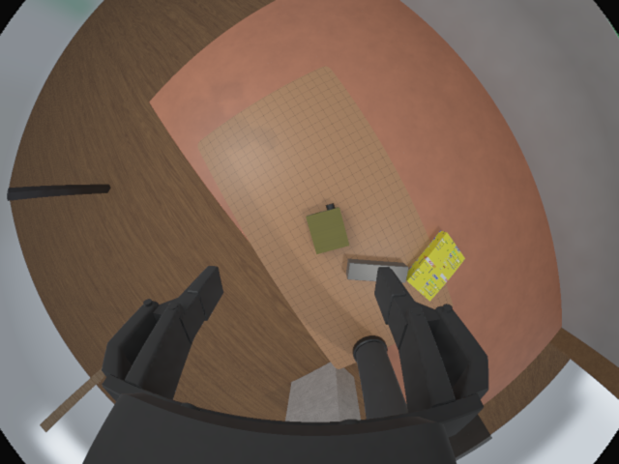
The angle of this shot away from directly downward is 9°.
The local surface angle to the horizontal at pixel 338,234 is 0°.
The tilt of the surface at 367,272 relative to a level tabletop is 0°.
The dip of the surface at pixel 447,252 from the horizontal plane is 16°.
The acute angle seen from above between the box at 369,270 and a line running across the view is 5°.
